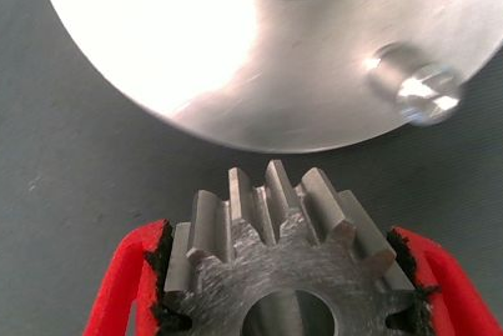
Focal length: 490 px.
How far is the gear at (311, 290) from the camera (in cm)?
7.9
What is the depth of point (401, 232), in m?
0.090
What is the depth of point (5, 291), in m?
0.154
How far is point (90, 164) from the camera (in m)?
0.142
